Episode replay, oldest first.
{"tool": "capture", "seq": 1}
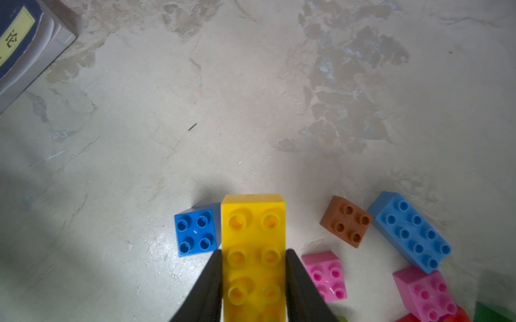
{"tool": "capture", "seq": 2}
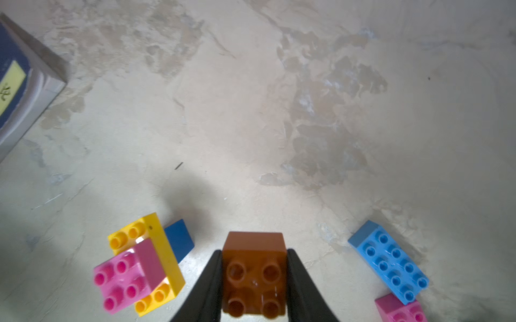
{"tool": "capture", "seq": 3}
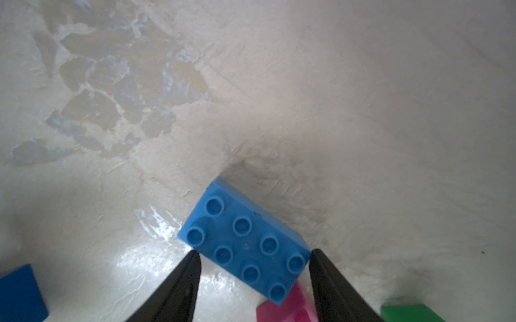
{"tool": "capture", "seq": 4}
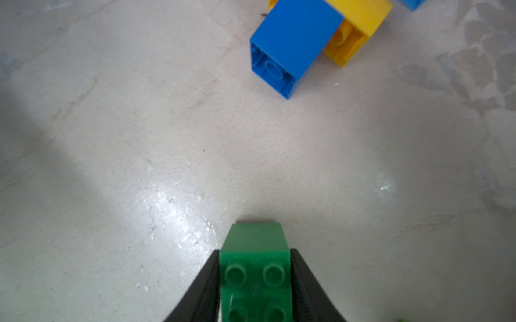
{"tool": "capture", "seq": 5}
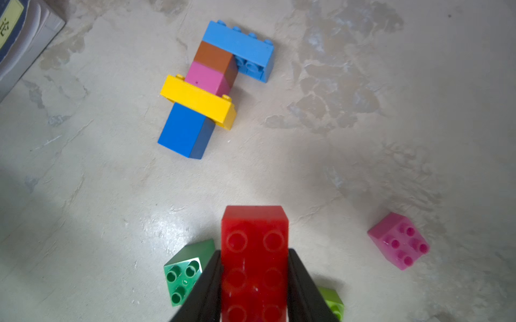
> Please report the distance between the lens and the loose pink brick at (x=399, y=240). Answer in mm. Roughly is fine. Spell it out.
one hundred fifty-seven millimetres
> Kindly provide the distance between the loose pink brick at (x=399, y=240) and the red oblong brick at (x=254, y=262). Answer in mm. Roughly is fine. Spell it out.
one hundred forty-six millimetres
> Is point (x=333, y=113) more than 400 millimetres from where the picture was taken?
no
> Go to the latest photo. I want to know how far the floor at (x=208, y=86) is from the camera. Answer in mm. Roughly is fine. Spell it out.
one hundred sixty-three millimetres
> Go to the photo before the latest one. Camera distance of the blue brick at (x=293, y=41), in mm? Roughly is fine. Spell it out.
ninety-four millimetres
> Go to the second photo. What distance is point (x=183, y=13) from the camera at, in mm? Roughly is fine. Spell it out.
two hundred twenty-one millimetres
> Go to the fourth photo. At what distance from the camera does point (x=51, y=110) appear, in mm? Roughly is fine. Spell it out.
one hundred twenty-four millimetres
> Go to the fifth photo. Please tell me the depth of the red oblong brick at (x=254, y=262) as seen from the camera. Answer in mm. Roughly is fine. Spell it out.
eighty-six millimetres
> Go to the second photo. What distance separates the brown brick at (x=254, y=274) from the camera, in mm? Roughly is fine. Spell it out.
eighty-four millimetres
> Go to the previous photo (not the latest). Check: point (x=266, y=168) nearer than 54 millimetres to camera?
no
